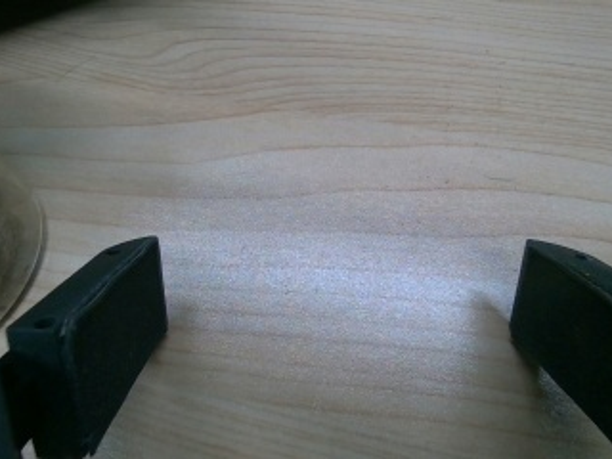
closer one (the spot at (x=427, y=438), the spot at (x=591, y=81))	spot at (x=427, y=438)
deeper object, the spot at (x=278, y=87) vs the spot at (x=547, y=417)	spot at (x=278, y=87)
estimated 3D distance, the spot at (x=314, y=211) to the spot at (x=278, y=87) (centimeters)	4.9
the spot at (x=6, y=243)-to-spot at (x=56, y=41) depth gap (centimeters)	4.9
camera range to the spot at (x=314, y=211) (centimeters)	11.5
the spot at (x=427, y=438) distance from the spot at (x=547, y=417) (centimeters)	2.7
